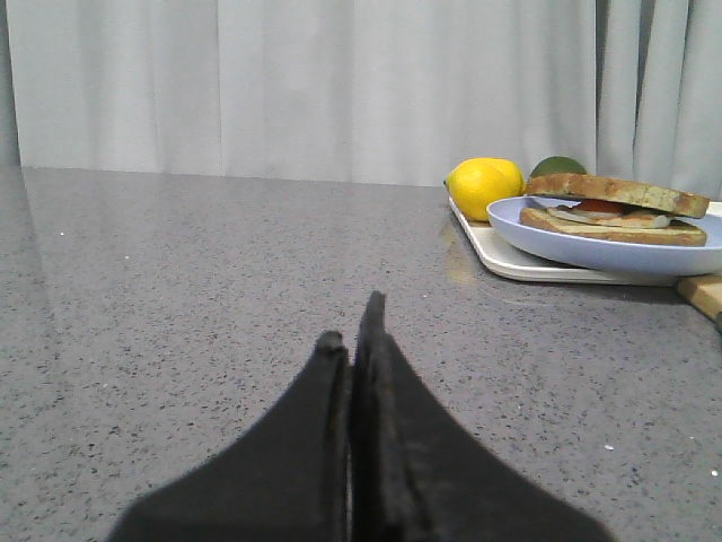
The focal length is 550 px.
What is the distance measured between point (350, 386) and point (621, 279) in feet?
1.273

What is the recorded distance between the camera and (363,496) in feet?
0.280

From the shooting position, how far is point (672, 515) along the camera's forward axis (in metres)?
0.223

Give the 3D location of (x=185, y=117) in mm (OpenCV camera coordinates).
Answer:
(-243, -176, 764)

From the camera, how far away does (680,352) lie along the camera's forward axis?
1.150ft

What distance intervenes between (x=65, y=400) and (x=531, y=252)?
35.1 cm

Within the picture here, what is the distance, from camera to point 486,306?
0.406 meters

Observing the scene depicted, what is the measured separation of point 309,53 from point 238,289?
426 mm

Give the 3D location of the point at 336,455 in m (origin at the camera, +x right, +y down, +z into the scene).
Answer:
(-0.004, 0.030, 0.080)

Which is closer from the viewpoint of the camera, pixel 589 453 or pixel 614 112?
pixel 589 453

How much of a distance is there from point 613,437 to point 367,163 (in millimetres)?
570

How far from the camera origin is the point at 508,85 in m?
0.746

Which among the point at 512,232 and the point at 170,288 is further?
the point at 512,232

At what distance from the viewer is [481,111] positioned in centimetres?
75.9

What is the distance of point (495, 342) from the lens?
354 mm

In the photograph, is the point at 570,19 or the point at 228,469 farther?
the point at 570,19

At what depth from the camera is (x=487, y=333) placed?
1.200 ft

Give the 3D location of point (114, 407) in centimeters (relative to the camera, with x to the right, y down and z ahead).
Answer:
(-12.3, 8.0, 27.7)

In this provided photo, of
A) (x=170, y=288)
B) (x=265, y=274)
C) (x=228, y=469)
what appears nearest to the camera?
(x=228, y=469)

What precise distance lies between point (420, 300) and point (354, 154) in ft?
1.343

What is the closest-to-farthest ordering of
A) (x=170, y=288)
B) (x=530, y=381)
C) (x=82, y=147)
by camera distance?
(x=530, y=381) → (x=170, y=288) → (x=82, y=147)

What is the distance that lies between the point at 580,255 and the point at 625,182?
0.099m

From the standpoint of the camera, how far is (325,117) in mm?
763
